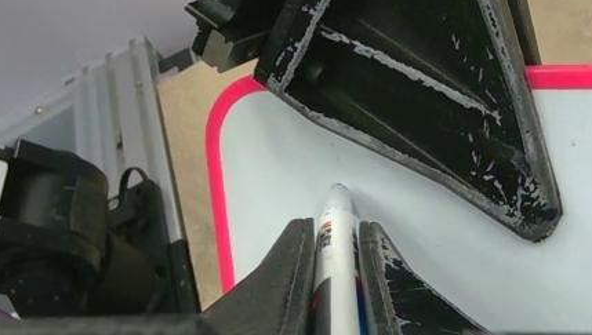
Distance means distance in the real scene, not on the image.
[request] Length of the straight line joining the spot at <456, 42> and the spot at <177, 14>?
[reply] 53.6 centimetres
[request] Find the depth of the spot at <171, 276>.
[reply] 45.0 centimetres
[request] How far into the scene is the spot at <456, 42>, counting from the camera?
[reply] 13.5 centimetres
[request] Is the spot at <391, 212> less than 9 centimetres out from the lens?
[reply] nope
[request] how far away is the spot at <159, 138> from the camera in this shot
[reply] 54.8 centimetres
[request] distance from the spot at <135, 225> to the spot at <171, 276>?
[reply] 6.5 centimetres
